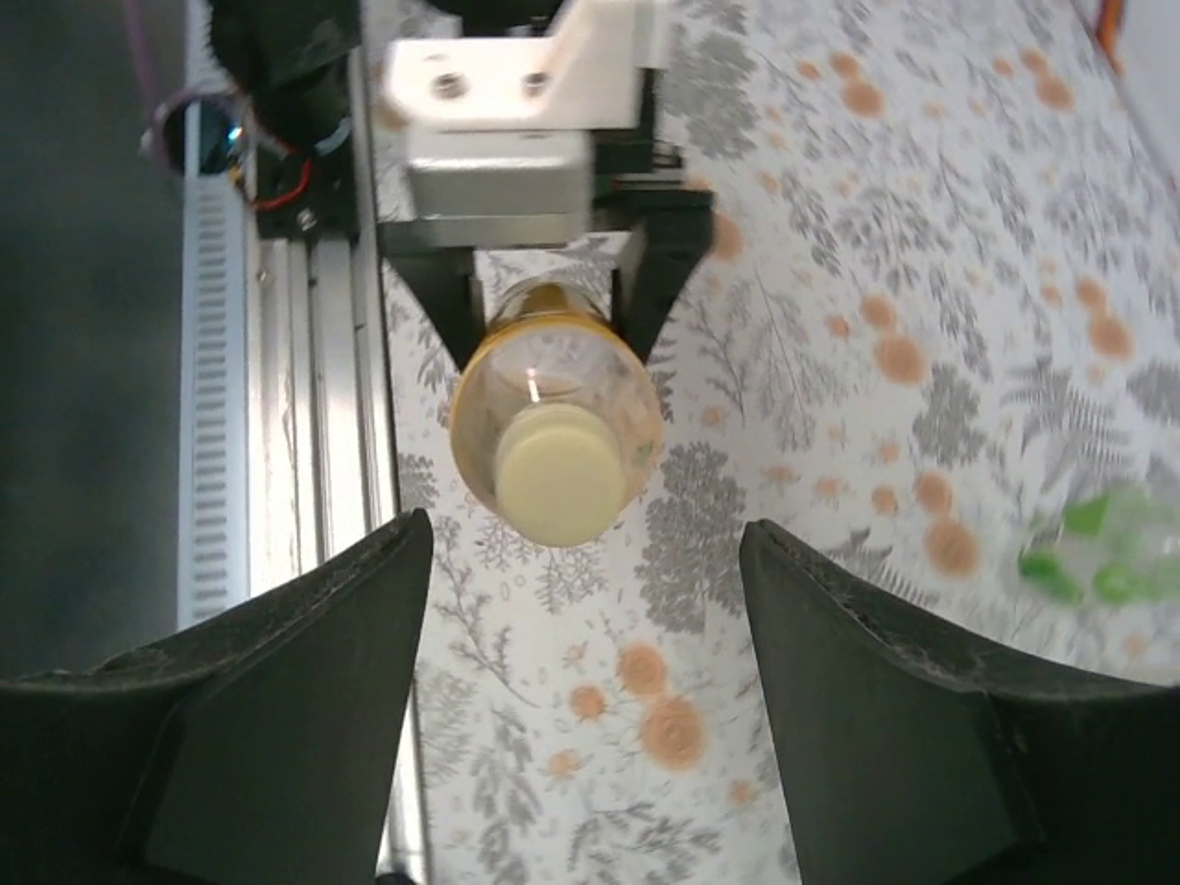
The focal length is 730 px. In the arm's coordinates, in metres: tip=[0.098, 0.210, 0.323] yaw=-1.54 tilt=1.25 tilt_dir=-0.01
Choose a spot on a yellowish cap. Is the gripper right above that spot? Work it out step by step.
Yellowish cap: pixel (565, 474)
Going straight down, the gripper lands at: (574, 552)
Gap right in the picture ≈ -0.004 m
Gap up in the picture ≈ 0.015 m
Picture right, in the arm's axes = (cos(yaw), sin(yaw)) = (cos(-1.54), sin(-1.54)) = (0.031, -1.000)
Picture up, in the arm's axes = (-sin(yaw), cos(yaw)) = (1.000, 0.031)
Move = gap right * picture right + gap up * picture up = -0.004 * (0.031, -1.000) + 0.015 * (1.000, 0.031) = (0.015, 0.004) m
Target = tip + move = (0.098, 0.210) + (0.015, 0.004) = (0.113, 0.214) m
Distance to move = sqrt(0.015^2 + 0.004^2) = 0.016 m
Lined up (within 0.02 m)? 0.016 < 0.02, so yes
